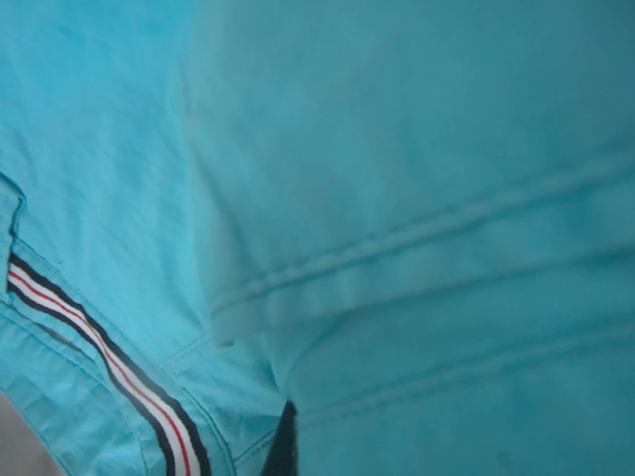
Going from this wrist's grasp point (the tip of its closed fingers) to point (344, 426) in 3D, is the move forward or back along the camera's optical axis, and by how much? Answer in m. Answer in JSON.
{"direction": "back", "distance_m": 0.028}

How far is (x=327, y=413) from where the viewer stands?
69mm

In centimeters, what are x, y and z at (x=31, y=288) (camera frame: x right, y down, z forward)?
(-17.6, 2.9, 16.2)

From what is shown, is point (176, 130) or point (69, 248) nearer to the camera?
point (176, 130)

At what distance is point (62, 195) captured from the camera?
5.07 inches

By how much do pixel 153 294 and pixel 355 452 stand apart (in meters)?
0.10

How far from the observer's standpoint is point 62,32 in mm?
109

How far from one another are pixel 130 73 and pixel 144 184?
38 millimetres

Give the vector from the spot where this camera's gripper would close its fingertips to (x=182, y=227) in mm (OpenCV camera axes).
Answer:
(-51, -56, 5)

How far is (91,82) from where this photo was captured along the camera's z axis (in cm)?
10.8

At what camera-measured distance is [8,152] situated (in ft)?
0.46

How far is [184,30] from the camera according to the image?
0.09 metres

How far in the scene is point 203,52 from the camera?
0.09 m

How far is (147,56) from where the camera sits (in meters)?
0.10

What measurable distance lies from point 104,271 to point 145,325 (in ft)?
0.10

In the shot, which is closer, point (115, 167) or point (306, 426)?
point (306, 426)

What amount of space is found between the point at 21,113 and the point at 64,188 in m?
0.04

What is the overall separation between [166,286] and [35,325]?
0.14 metres

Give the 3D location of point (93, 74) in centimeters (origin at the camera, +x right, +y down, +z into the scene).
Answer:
(-8.8, -6.0, 10.7)

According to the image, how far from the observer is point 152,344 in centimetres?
12.2

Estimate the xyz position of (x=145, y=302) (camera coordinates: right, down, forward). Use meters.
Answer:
(-0.074, 0.026, 0.114)

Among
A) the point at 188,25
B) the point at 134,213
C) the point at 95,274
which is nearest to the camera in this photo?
the point at 188,25

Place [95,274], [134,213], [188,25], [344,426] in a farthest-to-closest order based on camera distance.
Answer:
[95,274] → [134,213] → [188,25] → [344,426]

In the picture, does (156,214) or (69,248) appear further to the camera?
(69,248)

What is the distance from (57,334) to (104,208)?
0.10 meters

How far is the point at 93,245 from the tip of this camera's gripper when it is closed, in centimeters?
11.9
